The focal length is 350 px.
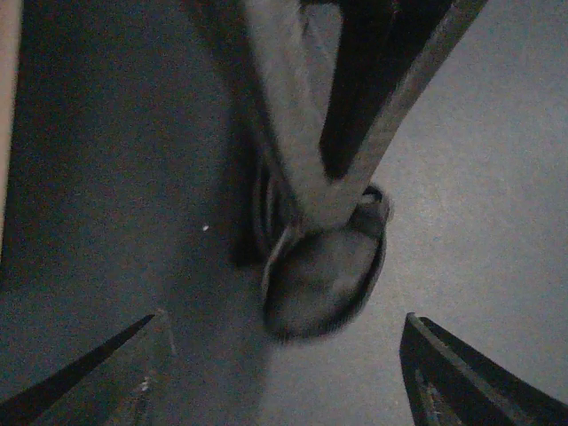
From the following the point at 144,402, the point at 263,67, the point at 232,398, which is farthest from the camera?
the point at 232,398

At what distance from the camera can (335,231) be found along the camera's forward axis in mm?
103

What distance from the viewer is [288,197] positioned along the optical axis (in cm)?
8.8

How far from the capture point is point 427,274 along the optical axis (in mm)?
157

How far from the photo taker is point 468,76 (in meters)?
0.17

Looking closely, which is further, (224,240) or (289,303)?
(224,240)

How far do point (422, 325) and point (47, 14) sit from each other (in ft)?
0.61

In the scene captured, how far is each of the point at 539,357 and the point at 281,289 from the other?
0.14 meters

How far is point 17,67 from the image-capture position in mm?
145

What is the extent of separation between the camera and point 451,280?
158 mm

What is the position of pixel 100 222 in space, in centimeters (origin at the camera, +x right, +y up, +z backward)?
(-7.6, -0.3, -14.2)

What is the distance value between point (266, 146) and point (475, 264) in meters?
0.13

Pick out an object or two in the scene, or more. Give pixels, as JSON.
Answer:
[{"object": "dark tie", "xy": [324, 284]}]

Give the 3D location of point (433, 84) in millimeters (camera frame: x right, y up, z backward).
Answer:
(72, 63, -166)

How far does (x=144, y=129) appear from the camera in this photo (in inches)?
5.84

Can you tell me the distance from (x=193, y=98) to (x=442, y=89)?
0.386 ft

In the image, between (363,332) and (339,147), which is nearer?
(339,147)

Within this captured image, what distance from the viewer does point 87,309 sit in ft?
0.46
